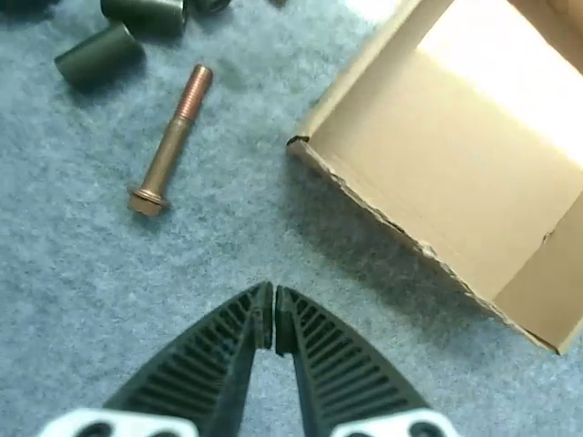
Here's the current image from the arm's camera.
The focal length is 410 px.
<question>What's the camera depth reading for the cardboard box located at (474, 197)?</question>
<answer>The camera is 222 millimetres from the cardboard box located at (474, 197).</answer>
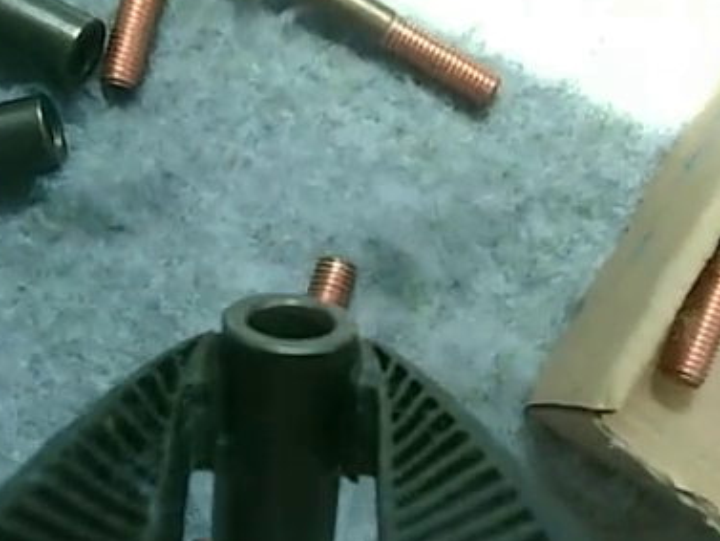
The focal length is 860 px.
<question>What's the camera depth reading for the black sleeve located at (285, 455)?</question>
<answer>The camera is 113 millimetres from the black sleeve located at (285, 455).</answer>
